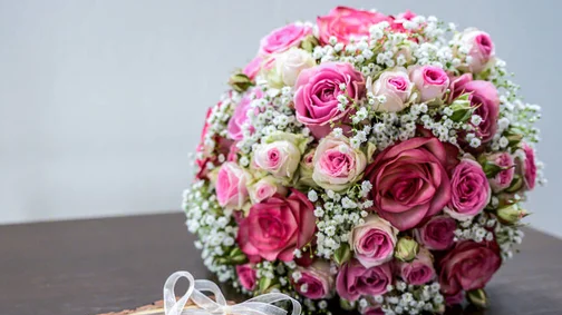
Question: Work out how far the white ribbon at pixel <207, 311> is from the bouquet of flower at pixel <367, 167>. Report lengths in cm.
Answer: 13.5 cm.

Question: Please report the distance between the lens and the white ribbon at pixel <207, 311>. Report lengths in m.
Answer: 0.677 m.

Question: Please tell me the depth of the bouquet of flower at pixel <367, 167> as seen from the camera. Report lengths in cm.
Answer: 71.0 cm.

